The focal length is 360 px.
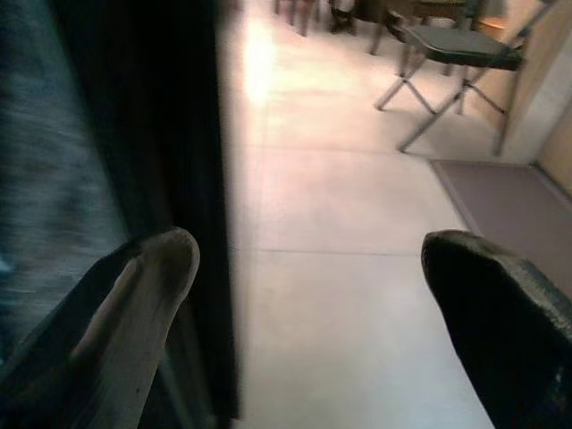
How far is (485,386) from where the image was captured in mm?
74

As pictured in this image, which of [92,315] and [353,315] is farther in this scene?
[353,315]

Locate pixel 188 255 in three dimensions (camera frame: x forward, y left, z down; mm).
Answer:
(101, 28, 12)

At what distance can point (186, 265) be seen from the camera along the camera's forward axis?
10.0 cm

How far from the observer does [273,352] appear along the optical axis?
82.0cm

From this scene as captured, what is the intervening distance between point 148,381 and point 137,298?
2.2 cm

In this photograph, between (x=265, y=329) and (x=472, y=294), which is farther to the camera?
(x=265, y=329)

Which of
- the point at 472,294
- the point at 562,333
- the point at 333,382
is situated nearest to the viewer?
the point at 562,333

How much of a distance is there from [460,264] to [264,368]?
792 mm

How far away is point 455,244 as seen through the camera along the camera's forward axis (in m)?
0.088

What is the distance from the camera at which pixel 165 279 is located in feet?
0.280

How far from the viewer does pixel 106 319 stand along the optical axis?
0.060 meters

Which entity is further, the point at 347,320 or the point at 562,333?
the point at 347,320

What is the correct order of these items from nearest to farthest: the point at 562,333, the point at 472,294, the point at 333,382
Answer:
the point at 562,333, the point at 472,294, the point at 333,382

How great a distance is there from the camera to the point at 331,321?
34.70 inches

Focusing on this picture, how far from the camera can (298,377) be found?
788 mm

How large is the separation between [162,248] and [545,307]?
76 millimetres

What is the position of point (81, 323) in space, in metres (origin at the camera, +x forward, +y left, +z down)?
(0.059, 0.034, 0.019)

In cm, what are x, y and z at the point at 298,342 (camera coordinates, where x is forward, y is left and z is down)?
(84.0, -2.9, 30.7)

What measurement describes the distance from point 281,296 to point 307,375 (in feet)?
0.670

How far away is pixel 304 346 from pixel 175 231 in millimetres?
805

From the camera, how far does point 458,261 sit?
0.085 metres
